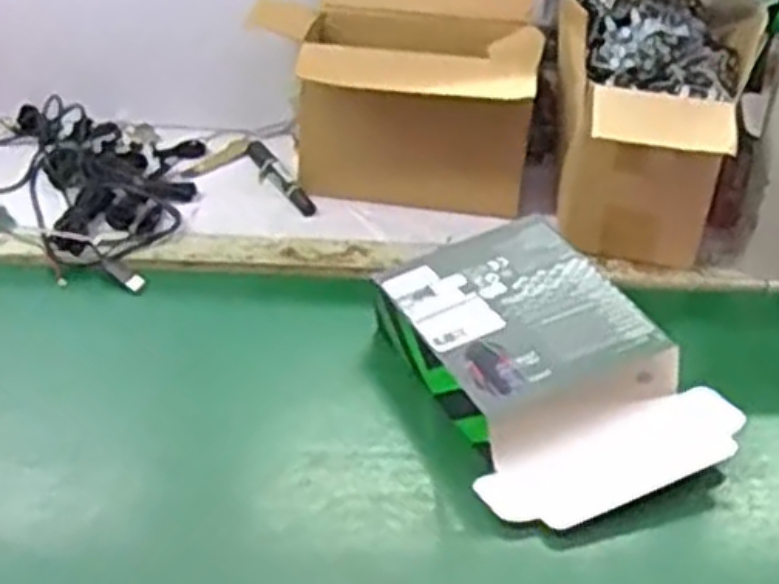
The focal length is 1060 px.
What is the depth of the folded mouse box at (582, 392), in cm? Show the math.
Edges: (475, 234), (631, 504)
Actual span ≈ 23.6 cm
Span in the image = sqrt((631 - 475)^2 + (504 - 234)^2) = 312 px
Depth = focal length * actual span / span in the image = 1060 * 23.6 / 312 = 80.2 cm
